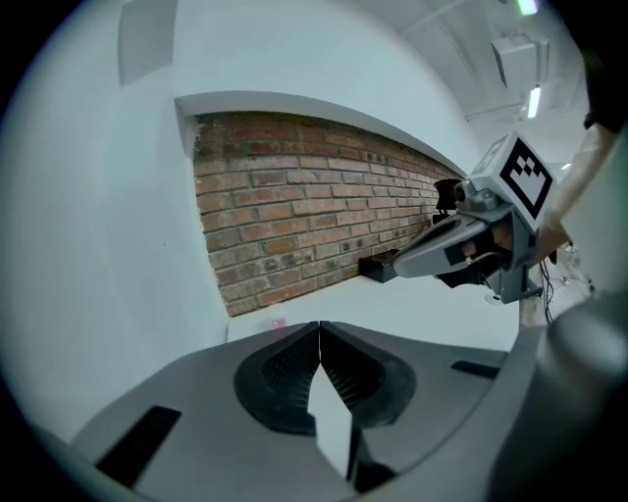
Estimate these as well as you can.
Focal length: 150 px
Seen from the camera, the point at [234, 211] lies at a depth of 42.0 centimeters.
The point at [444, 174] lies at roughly 106.0 centimeters from the camera.
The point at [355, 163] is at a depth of 59.7 centimeters.
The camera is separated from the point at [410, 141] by 62.4 centimeters.
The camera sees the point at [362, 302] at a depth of 46.1 centimeters.
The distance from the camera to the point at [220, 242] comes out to 41.2 centimeters.
